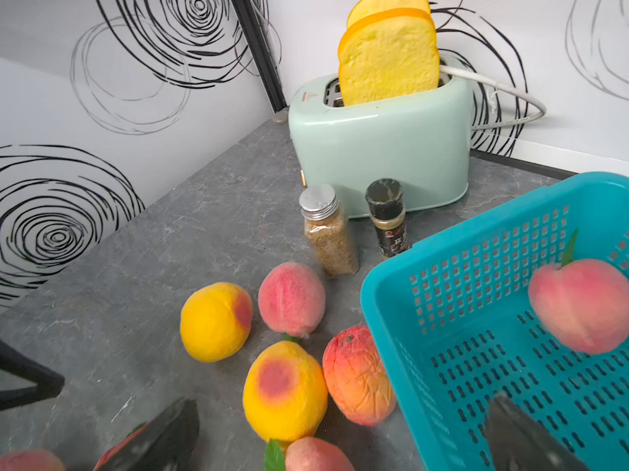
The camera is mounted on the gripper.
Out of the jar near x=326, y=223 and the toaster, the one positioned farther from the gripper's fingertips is the toaster.
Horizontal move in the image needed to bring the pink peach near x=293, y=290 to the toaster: right.
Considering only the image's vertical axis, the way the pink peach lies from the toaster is down.
